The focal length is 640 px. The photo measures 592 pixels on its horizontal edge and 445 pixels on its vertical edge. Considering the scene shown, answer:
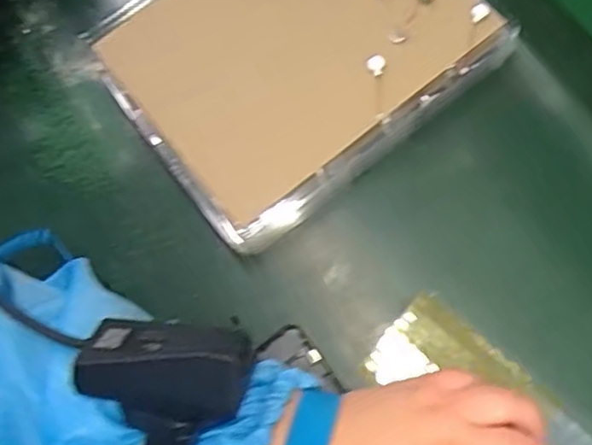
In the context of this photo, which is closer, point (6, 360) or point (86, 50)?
point (6, 360)

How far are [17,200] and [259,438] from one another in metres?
0.244

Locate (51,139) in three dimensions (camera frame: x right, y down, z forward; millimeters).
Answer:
(-151, -53, 433)

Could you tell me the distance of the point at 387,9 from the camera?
38.2cm

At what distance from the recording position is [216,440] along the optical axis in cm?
29.2

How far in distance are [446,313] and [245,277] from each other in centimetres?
12.0

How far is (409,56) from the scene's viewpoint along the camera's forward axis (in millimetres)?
374

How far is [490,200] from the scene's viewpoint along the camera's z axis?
1.251ft

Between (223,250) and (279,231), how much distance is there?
1.37 inches

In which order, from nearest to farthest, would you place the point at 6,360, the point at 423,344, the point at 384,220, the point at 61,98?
the point at 6,360
the point at 423,344
the point at 384,220
the point at 61,98

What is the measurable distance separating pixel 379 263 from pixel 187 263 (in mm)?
114

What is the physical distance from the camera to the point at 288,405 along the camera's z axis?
30.4 cm

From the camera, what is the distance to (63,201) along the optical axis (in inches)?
17.02

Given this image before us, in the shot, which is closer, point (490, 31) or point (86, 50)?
point (490, 31)

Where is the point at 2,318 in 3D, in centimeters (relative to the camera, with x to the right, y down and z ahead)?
(-12.6, 4.1, 30.8)

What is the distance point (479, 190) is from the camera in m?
0.383

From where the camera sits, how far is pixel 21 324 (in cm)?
30.8

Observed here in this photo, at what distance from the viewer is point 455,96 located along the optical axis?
1.259 ft

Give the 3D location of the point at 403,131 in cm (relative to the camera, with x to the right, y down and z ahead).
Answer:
(6.6, -5.5, 38.3)

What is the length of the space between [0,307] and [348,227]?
0.184 m

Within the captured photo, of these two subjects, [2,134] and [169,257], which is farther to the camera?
[2,134]

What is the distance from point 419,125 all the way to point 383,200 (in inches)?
2.01

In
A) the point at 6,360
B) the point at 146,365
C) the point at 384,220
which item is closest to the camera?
the point at 146,365
